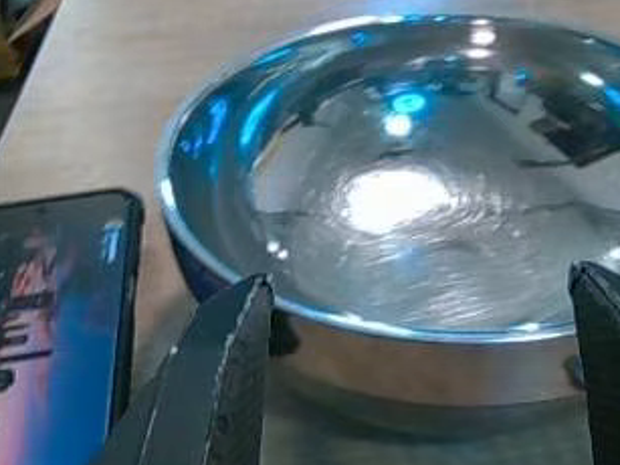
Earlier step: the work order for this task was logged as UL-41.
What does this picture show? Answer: A shiny metal bowl sits on a light wood-look table beside a phone, with the dark tips of a gripper in the foreground.
How far does the camera sit from the point at (x=425, y=176)? No need to be exact. Answer: 30cm
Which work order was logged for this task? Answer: The work order logged was UL-41.
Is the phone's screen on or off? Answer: On
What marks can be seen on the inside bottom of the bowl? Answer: Fine curved scratches
